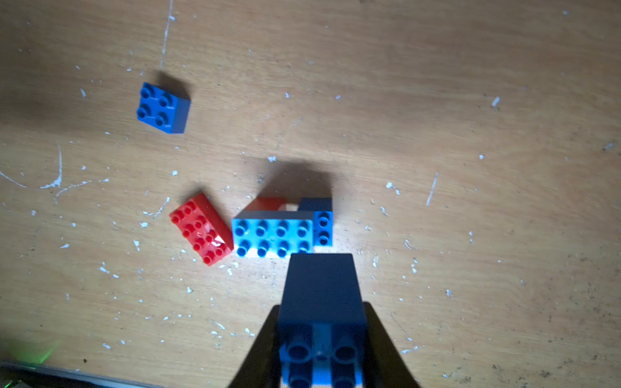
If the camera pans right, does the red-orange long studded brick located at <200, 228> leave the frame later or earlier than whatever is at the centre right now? earlier
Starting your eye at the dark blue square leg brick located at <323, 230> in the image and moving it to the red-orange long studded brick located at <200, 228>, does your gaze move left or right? left
